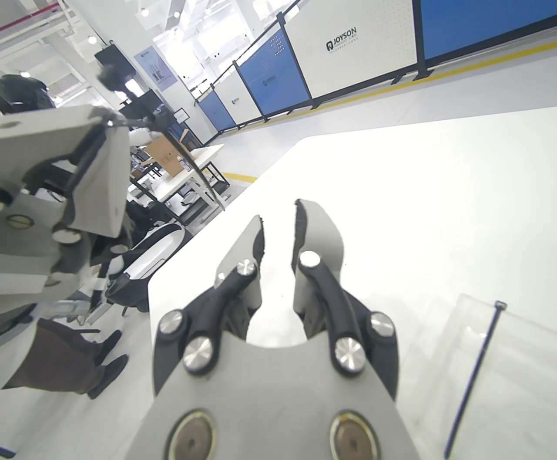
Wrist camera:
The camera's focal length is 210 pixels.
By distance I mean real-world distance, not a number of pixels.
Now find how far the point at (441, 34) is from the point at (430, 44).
0.09 metres

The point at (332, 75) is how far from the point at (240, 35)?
3.35 metres

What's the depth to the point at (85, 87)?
3.81 metres

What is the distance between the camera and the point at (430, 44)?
1.67 metres

